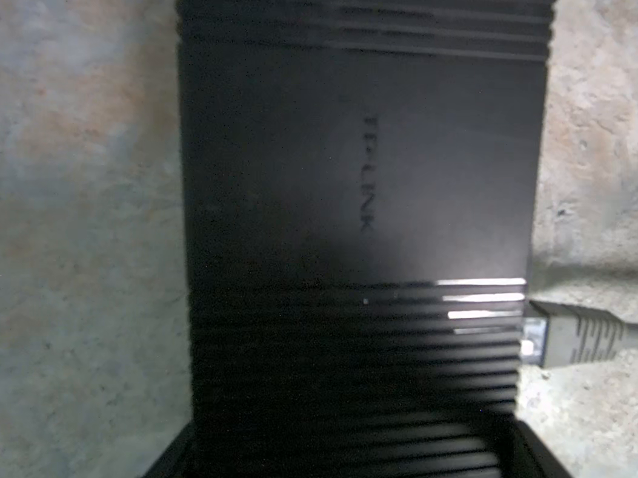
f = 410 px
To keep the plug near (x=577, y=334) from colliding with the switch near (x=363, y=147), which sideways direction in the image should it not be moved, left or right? left
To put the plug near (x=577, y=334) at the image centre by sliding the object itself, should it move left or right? left
